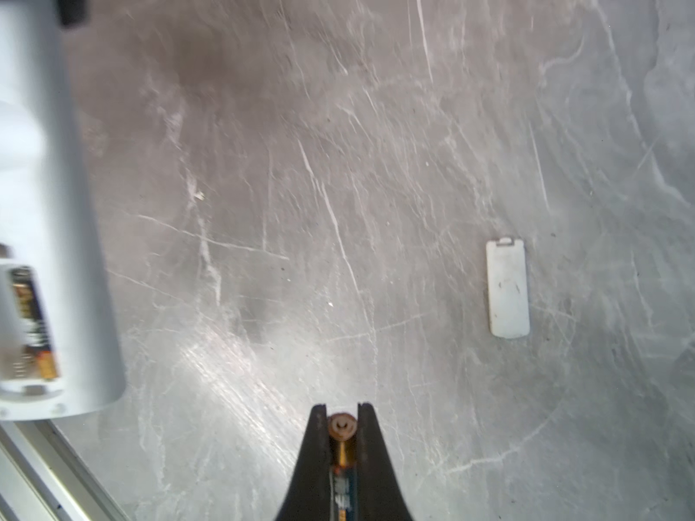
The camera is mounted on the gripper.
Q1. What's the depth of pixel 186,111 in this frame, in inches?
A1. It's 9.9 in away.

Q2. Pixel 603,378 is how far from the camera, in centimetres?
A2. Maybe 18.9 cm.

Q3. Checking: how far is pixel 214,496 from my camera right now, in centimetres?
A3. 21.0 cm, roughly.

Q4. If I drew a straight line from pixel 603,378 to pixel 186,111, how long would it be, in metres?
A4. Roughly 0.366 m in a straight line.

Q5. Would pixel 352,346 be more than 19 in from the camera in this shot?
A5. No

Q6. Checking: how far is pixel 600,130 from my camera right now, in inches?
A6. About 8.2 in from the camera.

